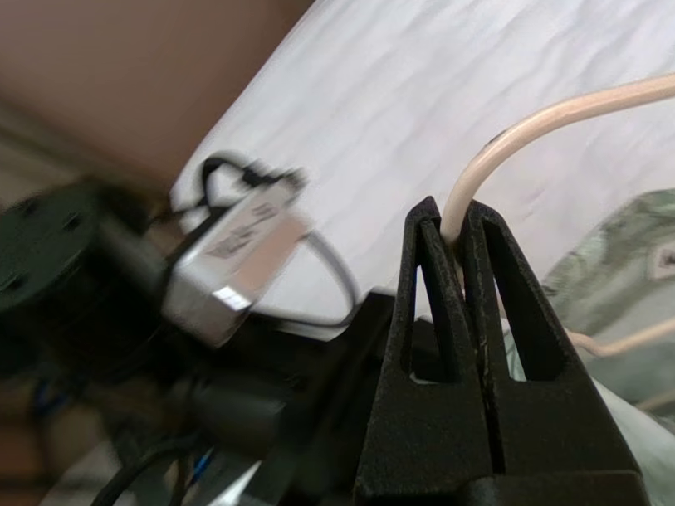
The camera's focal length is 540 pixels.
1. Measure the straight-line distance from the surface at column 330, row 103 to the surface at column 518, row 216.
334 mm
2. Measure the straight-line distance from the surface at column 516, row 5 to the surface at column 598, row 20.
108 mm
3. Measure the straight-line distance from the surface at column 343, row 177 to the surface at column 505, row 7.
288 mm
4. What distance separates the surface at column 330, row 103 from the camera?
735 mm
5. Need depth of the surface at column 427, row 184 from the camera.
598 mm
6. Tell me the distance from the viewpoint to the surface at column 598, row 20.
541 mm
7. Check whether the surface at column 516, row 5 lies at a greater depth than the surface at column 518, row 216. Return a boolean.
true
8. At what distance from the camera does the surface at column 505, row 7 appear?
619 mm
